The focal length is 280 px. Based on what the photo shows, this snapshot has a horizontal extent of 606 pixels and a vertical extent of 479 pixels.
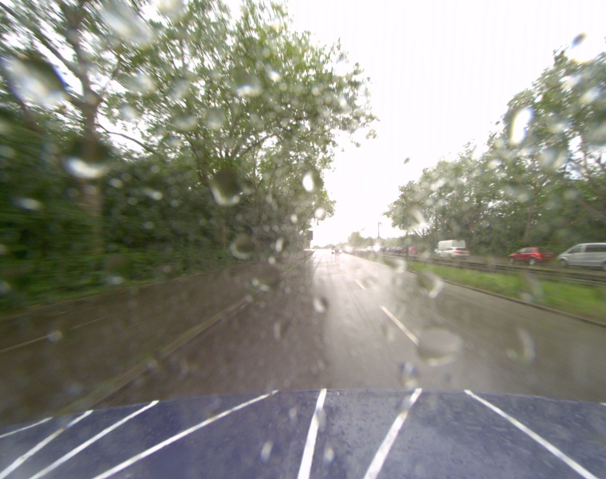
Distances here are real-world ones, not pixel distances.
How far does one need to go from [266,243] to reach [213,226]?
14.7m

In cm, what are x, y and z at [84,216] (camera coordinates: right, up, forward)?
(-617, 63, 856)

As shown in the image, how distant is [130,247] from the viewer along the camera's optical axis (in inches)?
471

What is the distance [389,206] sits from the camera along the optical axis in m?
70.3

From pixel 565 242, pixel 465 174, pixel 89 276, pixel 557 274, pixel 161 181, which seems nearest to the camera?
pixel 89 276

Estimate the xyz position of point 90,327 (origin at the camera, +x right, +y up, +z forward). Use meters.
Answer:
(-4.16, -1.74, 5.85)

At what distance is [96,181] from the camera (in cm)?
983

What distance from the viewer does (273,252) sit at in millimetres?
37744

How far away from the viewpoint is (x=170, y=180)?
11949 millimetres

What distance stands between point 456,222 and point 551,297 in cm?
4566

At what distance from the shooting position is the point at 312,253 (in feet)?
180

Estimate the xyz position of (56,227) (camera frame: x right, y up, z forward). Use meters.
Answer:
(-6.17, 0.28, 7.64)

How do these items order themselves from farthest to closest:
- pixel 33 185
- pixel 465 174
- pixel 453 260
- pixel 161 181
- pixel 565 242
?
pixel 465 174 > pixel 565 242 > pixel 453 260 > pixel 161 181 > pixel 33 185

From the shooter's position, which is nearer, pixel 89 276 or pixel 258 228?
pixel 89 276

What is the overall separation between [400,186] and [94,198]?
53955mm

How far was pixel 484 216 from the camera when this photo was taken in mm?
43123

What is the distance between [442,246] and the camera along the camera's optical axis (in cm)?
3946

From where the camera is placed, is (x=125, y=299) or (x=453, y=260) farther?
(x=453, y=260)

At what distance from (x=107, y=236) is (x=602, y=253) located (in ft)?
88.4

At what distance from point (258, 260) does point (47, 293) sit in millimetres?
20465

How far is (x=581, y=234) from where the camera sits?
995 inches

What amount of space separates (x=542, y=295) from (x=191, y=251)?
14223mm

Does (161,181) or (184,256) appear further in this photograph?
(184,256)
